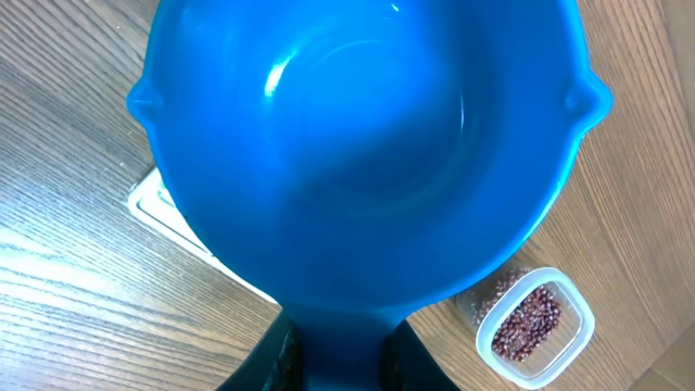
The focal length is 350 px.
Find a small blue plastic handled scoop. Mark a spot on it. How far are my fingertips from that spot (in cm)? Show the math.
Where the fingertips would meet: at (344, 321), depth ≈ 9.5 cm
Small blue plastic handled scoop: at (367, 125), depth ≈ 11.3 cm
Forward = object depth - fingertip depth = 11.3 - 9.5 = 1.8 cm
Right of the fingertips ≈ 0.7 cm
Down from the fingertips ≈ -5.6 cm
Straight-line distance = √(forward² + right² + down²) = √(1.8² + 0.7² + (-5.6)²) = 5.9 cm
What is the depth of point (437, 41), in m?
0.102
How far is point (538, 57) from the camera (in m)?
0.073
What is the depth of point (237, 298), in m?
0.312
